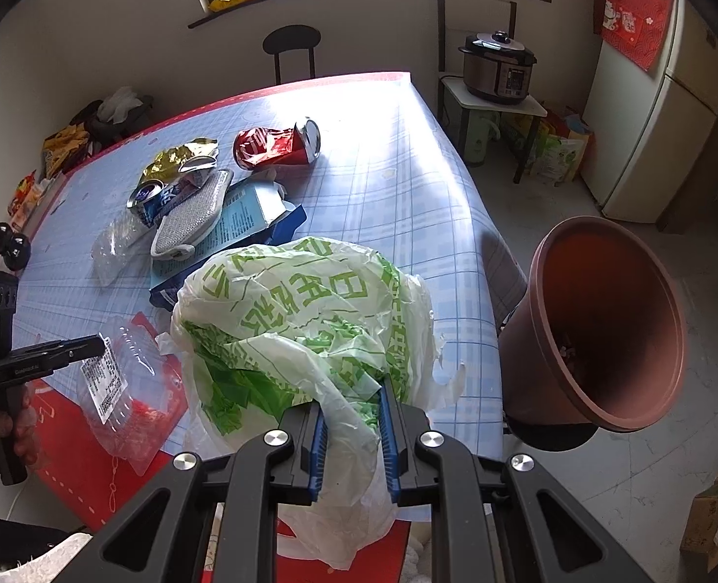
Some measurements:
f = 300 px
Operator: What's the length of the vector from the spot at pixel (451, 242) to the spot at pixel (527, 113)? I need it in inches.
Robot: 43.6 inches
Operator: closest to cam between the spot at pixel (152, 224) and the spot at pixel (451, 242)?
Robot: The spot at pixel (451, 242)
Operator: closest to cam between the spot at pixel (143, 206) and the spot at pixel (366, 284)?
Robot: The spot at pixel (366, 284)
